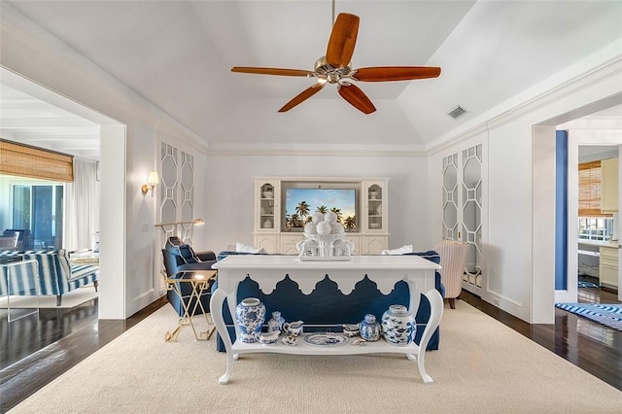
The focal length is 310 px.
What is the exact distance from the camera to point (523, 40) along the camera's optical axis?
2904mm

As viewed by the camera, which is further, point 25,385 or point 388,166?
point 388,166

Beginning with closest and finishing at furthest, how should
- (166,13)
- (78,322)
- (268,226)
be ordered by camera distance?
(166,13) < (78,322) < (268,226)

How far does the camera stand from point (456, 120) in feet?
15.8

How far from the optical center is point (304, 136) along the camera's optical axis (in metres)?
6.09

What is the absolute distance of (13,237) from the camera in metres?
5.49

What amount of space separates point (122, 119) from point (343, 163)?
3.96 metres

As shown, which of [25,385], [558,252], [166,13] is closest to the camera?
[25,385]

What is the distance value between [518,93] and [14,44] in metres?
4.66

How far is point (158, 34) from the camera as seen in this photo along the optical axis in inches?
117

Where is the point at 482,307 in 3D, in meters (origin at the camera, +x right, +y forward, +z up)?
(2.22, 3.98, -1.30)

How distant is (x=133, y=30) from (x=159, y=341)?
287 cm

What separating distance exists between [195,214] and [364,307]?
4.23m

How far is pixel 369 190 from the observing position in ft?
19.6

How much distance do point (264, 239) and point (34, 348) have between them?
3565mm

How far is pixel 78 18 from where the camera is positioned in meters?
2.34

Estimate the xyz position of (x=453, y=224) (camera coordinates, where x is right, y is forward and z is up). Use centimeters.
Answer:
(247, 532, -30)

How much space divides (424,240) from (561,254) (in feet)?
7.80

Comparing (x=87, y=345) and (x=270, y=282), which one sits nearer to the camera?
(x=270, y=282)

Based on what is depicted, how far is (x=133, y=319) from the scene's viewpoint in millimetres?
3523

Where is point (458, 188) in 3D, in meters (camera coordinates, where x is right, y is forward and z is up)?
(2.45, 5.11, 0.32)

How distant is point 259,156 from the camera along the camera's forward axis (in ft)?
20.7

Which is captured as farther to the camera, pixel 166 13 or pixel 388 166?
pixel 388 166
